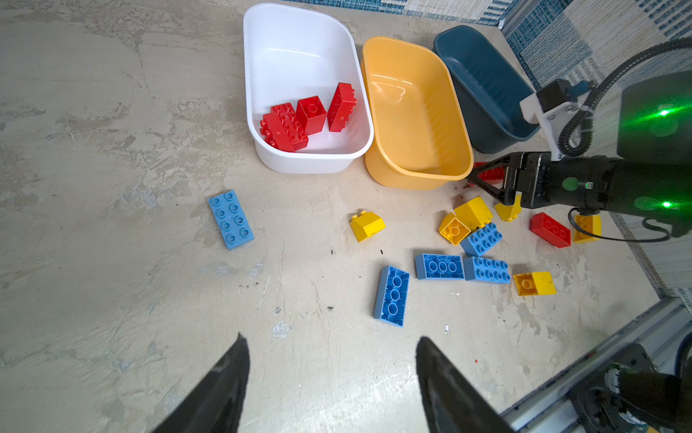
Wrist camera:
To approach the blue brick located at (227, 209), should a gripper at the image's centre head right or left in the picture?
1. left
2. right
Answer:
1.
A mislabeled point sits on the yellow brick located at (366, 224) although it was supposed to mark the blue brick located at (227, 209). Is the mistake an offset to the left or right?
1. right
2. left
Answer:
1.
